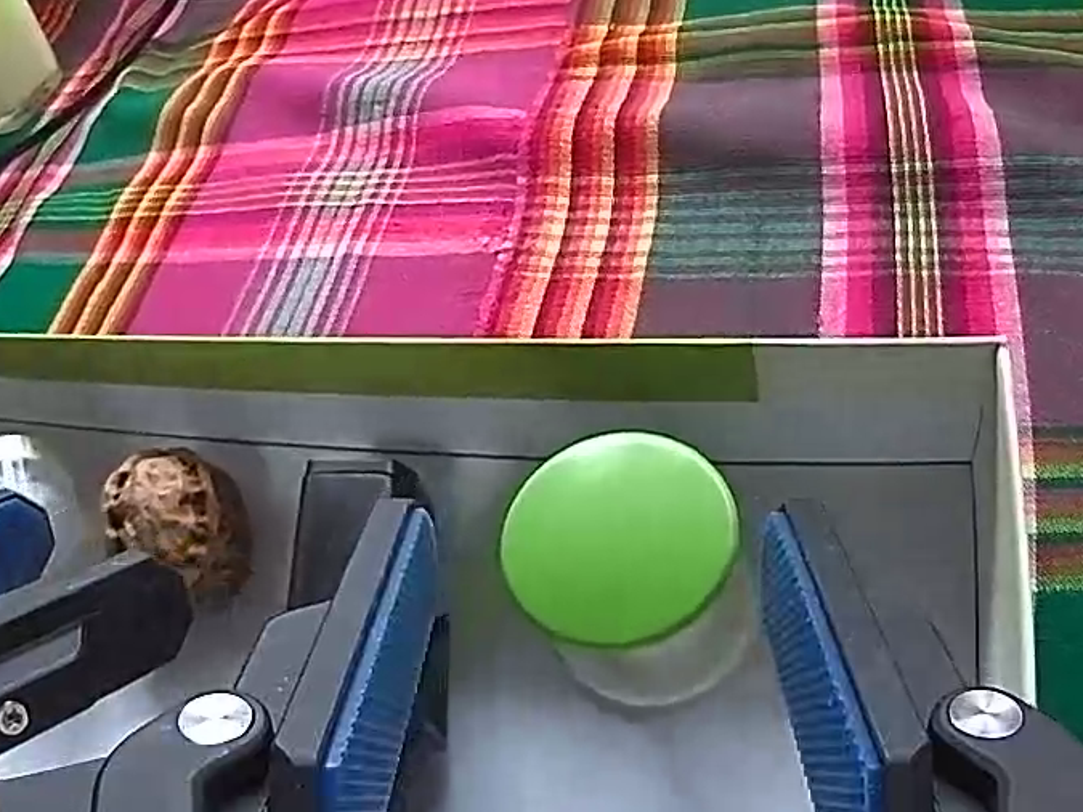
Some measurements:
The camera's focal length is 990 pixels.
Which way should I push the green knob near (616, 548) to get it farther from the walnut: right or left, from the camera's view?
a) left
b) right
-> b
If a detector's box slid from the green knob onto the walnut by mistake, did it slide right or left?
a) right
b) left
-> b
